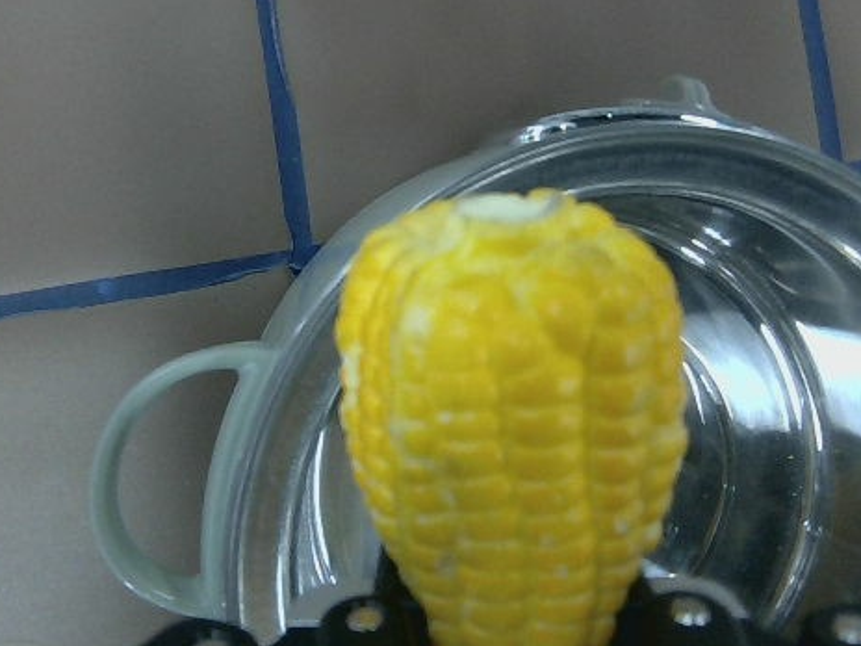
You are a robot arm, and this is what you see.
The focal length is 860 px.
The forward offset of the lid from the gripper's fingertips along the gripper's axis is 15 centimeters.
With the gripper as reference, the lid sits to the right.
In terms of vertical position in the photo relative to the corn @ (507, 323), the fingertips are further down.
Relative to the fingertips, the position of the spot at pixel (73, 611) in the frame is lower.
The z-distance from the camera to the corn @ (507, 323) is 12 centimeters.
